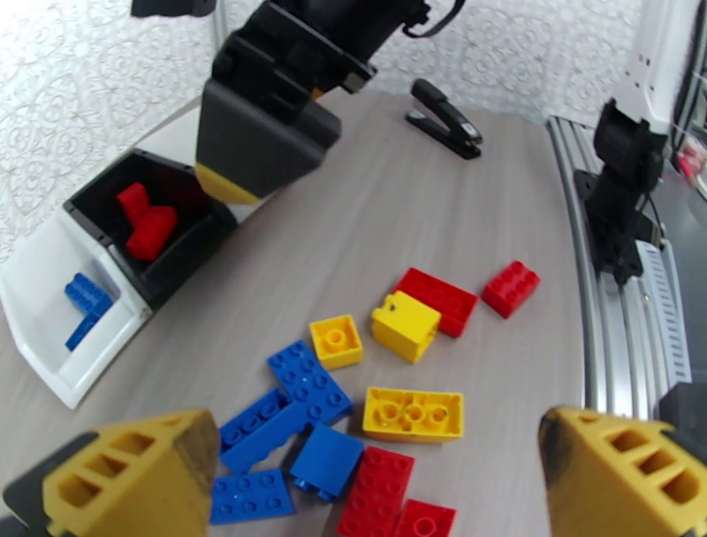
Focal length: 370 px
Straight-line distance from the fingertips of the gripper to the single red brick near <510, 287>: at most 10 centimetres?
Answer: Nope
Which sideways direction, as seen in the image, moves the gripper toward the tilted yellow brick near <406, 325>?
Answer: Right
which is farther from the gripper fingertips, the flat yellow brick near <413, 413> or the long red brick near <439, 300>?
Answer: The long red brick
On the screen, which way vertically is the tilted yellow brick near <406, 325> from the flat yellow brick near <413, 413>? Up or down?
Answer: Up
